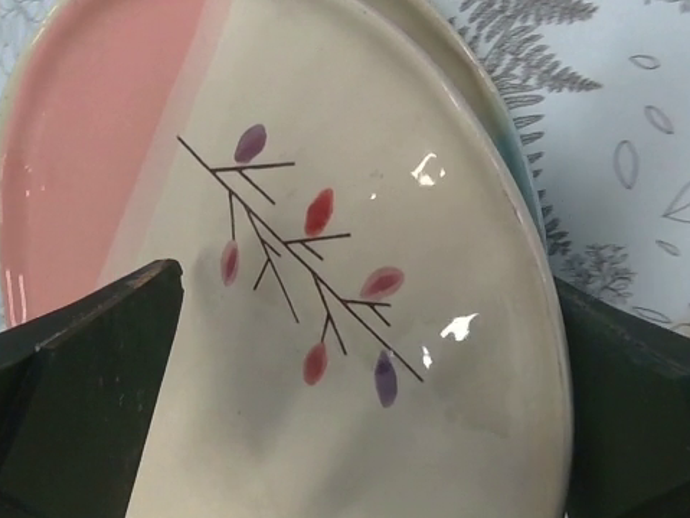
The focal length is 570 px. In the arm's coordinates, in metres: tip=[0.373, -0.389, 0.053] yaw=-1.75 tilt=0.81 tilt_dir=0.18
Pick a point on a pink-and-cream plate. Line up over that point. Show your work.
Pink-and-cream plate: pixel (212, 111)
Where the gripper would land: (345, 275)
Error right in the picture ≈ -0.031 m
Error up in the picture ≈ 0.042 m
Picture right, in the arm's axes = (cos(yaw), sin(yaw)) = (cos(-1.75), sin(-1.75)) = (-0.178, -0.984)
Picture up, in the arm's axes = (-sin(yaw), cos(yaw)) = (0.984, -0.178)
Move = error right × picture right + error up × picture up = -0.031 × (-0.178, -0.984) + 0.042 × (0.984, -0.178) = (0.047, 0.023) m
Target = tip + move = (0.373, -0.389) + (0.047, 0.023) = (0.420, -0.366) m
Distance to move = √(0.047² + 0.023²) = 0.052 m
Lined up before the move (within 0.02 m)? 0.052 ≥ 0.02, so no
